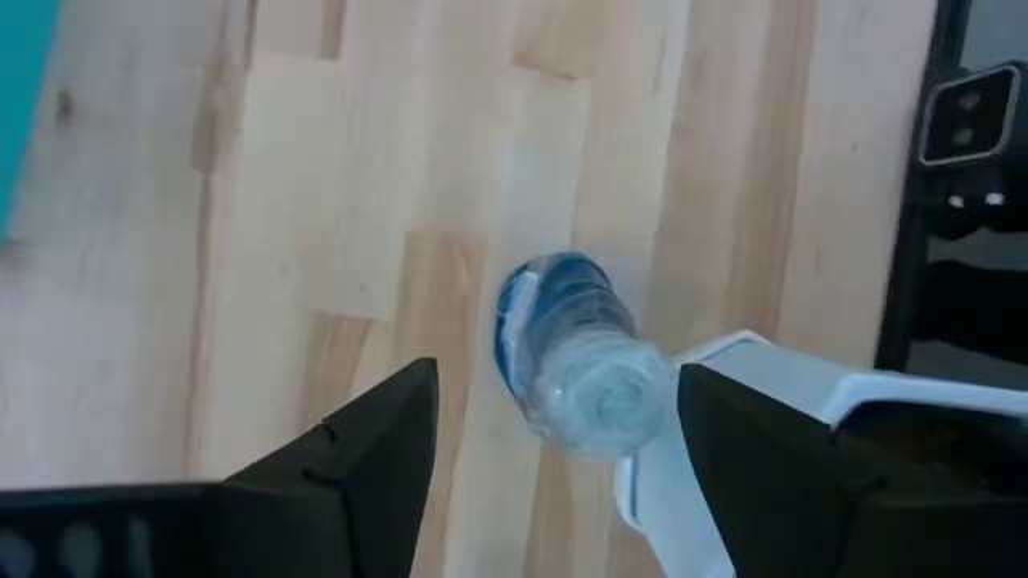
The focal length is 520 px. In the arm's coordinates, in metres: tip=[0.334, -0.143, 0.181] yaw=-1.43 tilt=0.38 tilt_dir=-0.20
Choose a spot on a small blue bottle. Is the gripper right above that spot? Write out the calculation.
Small blue bottle: pixel (566, 357)
Spot straight below the gripper: (552, 374)
Gap right in the image ≈ 0.005 m
Gap up in the image ≈ 0.004 m
Image right, in the arm's axes = (cos(yaw), sin(yaw)) = (cos(-1.43), sin(-1.43)) = (0.140, -0.990)
Image up, in the arm's axes = (-sin(yaw), cos(yaw)) = (0.990, 0.140)
Move = gap right × image right + gap up × image up = 0.005 × (0.140, -0.990) + 0.004 × (0.990, 0.140) = (0.005, -0.004) m
Target = tip + move = (0.334, -0.143) + (0.005, -0.004) = (0.339, -0.147) m
Length of the move = √(0.005² + (-0.004)²) = 0.006 m
Lined up (within 0.02 m)? 0.006 < 0.02, so yes
